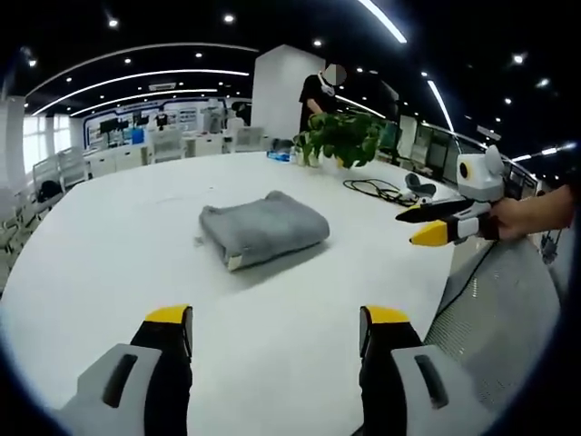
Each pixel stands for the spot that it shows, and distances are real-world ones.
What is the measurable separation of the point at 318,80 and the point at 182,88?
17.804ft

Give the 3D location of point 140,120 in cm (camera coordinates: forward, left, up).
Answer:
(391.3, 431.0, 298.8)

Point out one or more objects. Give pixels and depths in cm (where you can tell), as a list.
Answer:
- potted plant [342,139]: 68.6 cm
- grey towel [264,228]: 27.6 cm
- black cable [381,190]
- white table [118,245]

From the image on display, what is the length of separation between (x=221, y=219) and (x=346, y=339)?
9.79 inches

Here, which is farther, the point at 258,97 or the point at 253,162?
the point at 258,97

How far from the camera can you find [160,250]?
27.1 centimetres

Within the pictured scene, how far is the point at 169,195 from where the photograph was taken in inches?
18.59

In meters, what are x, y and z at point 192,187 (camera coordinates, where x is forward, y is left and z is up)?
(0.536, 0.286, 0.102)

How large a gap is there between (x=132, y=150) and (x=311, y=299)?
276.4 cm

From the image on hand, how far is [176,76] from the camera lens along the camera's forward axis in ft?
12.89

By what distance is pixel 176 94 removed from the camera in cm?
436.7

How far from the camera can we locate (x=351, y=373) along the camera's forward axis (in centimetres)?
13.7

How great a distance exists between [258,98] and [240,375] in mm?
4172

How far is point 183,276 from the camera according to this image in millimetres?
233

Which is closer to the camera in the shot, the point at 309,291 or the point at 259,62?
the point at 309,291

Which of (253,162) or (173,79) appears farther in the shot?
(173,79)

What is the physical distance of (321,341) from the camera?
0.572ft

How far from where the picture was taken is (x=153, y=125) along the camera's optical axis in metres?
2.43
